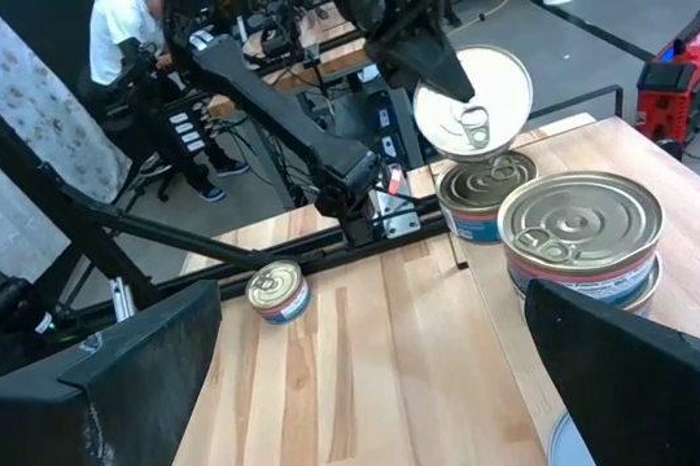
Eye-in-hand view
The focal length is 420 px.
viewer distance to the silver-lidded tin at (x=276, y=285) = 59.1 cm
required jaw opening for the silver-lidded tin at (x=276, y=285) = 7.9 cm
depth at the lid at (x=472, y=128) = 32.1 cm
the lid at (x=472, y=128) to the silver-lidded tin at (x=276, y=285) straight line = 36.5 cm
